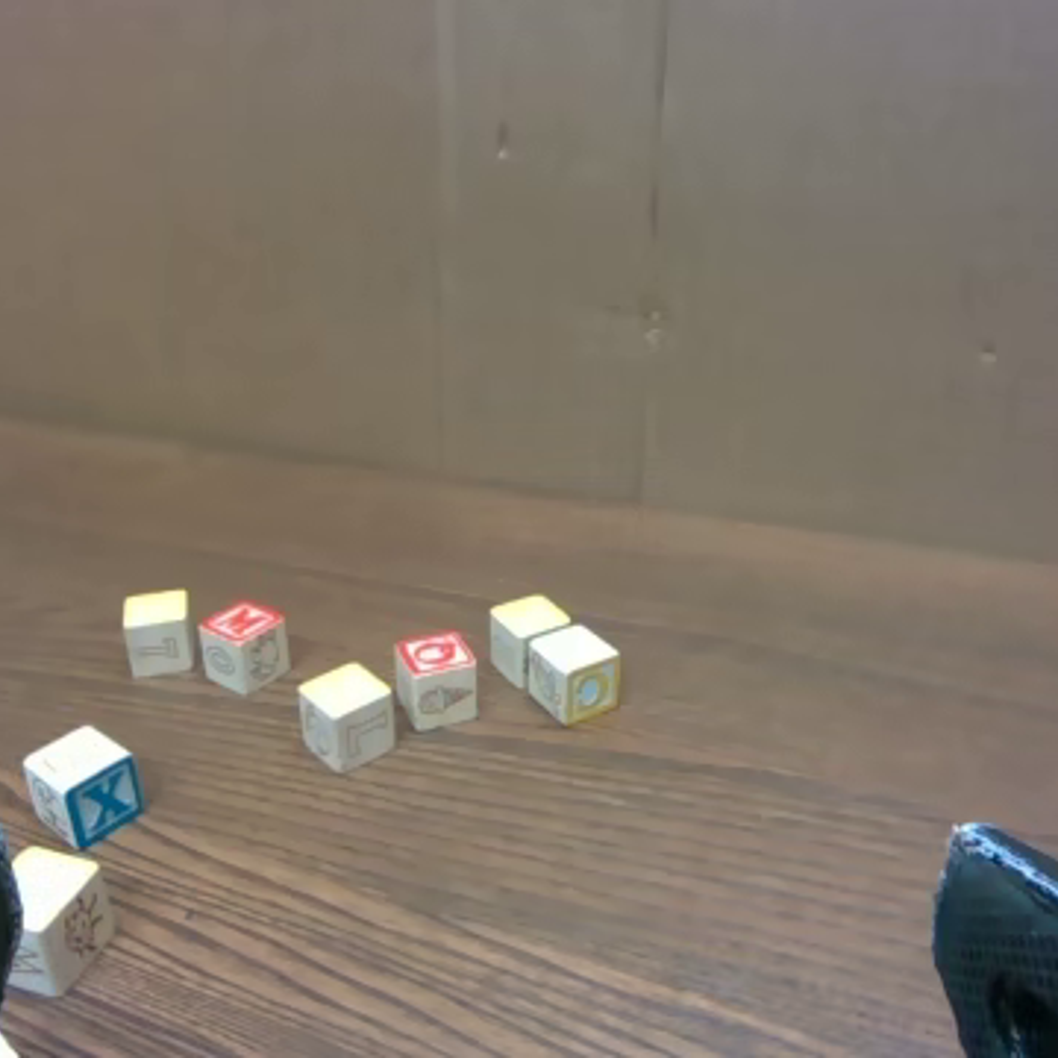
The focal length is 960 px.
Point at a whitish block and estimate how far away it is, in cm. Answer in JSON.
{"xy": [57, 880], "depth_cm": 31.0}
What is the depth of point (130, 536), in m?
0.63
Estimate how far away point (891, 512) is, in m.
0.59
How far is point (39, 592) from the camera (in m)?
0.56
